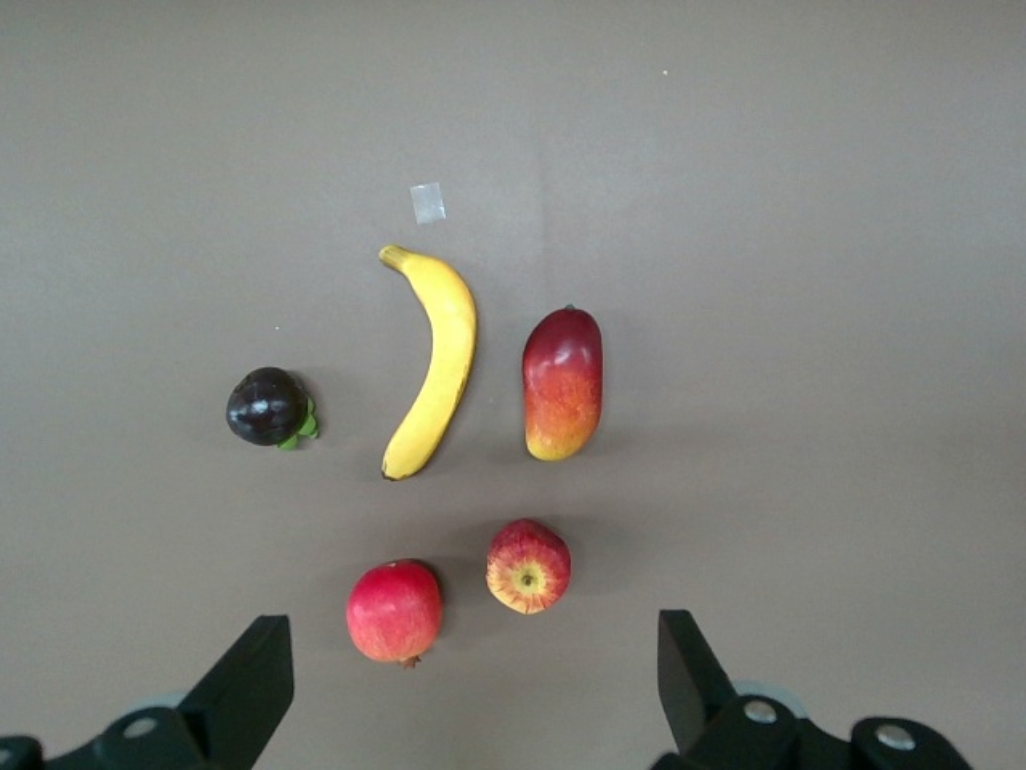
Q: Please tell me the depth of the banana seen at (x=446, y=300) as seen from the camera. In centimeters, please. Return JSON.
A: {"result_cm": 48}
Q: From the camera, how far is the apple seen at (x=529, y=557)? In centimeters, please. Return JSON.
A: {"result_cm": 48}
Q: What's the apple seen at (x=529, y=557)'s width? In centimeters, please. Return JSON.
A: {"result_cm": 7}
